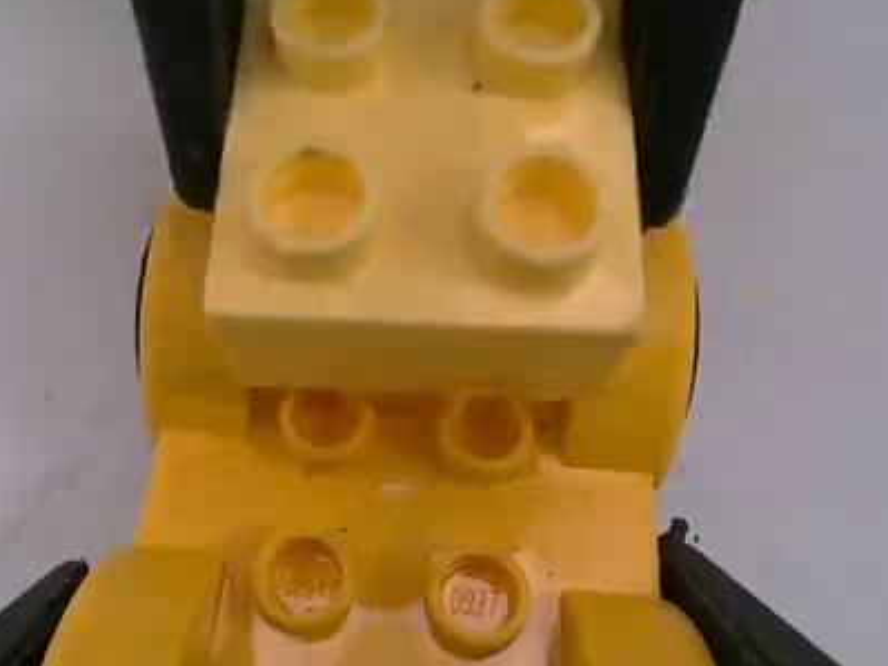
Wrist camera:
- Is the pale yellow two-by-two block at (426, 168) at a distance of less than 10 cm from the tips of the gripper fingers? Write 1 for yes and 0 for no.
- 1
